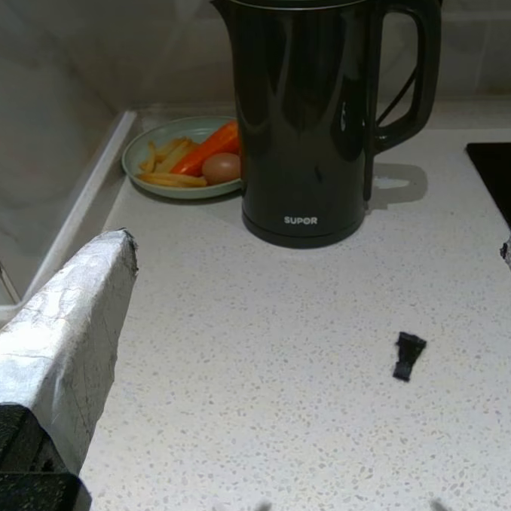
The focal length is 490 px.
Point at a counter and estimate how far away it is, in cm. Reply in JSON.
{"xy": [262, 413], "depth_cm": 37.8}
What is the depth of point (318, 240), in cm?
51.8
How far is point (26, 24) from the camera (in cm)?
43.3
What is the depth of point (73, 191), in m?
0.520
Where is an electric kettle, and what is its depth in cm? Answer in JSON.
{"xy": [301, 119], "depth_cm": 44.0}
